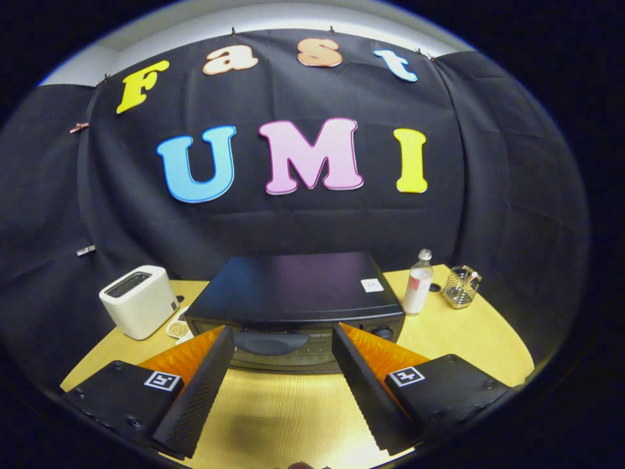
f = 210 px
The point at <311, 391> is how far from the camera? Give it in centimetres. Roughly 27.0 cm.
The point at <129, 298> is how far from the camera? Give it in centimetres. Roughly 33.7 cm.
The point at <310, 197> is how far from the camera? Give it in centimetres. Roughly 80.9 cm.
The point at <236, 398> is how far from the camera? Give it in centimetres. Roughly 24.1 cm.
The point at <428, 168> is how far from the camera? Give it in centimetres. Roughly 83.6 cm.
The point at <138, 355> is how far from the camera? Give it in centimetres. Roughly 28.7 cm.
